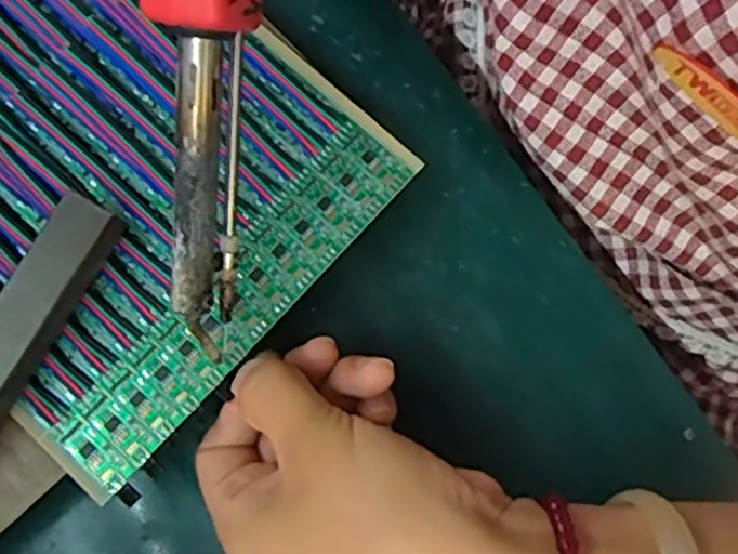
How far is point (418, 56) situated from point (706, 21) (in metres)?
0.143

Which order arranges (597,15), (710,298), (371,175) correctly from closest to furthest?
1. (597,15)
2. (371,175)
3. (710,298)

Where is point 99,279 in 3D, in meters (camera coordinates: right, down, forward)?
(-0.097, 0.001, 0.267)

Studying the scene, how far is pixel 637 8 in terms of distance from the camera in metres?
0.216

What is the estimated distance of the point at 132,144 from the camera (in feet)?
0.912

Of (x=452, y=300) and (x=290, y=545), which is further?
(x=452, y=300)

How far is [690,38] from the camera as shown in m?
0.201

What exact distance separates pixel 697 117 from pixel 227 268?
6.13 inches

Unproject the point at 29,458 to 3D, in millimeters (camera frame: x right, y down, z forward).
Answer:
(-118, 63, 258)

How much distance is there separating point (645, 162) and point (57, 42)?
225mm

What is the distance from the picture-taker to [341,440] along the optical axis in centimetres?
22.0

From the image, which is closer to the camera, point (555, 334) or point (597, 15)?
point (597, 15)

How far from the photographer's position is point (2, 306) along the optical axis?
248mm

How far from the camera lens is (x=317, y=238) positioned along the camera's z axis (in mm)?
270

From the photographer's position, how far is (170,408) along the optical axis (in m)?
0.259

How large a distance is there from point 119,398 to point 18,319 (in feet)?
0.141

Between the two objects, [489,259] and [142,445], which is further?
[489,259]

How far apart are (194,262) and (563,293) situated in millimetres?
147

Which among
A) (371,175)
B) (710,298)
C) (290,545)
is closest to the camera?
(290,545)

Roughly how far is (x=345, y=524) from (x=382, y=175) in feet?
0.416

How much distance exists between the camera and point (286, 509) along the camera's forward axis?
0.218 meters

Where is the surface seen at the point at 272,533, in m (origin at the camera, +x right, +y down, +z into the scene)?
(-0.029, 0.076, 0.218)

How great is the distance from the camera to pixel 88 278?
261 mm
